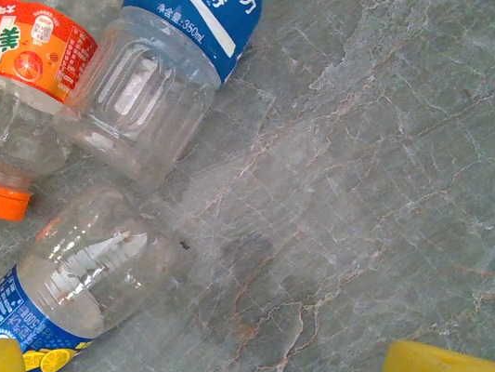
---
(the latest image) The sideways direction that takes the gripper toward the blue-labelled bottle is left.
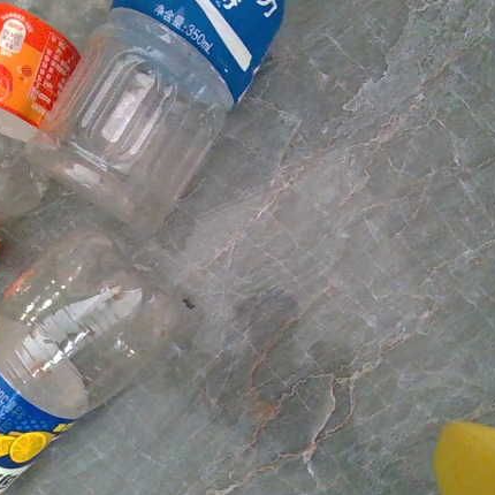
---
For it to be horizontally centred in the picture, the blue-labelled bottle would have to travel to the right.
